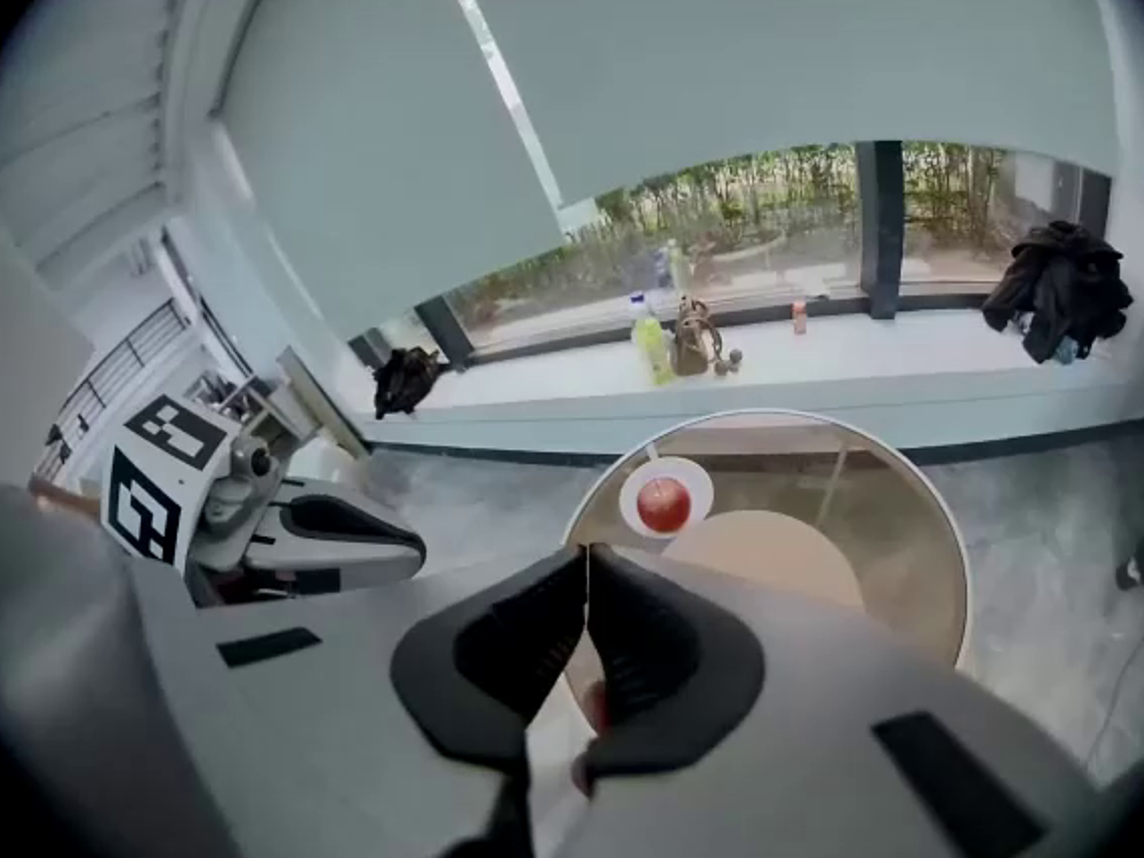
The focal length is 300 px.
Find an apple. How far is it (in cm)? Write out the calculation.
Location: (664, 503)
Edge pixels: (638, 505), (690, 505)
Apparent span = 690 - 638 = 52 px
True span ~ 7.7 cm
Distance from the camera = focal length * true span / apparent span = 300 * 7.7 / 52 = 44.4 cm
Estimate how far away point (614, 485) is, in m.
0.557
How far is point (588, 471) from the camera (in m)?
1.235
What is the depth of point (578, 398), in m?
0.950
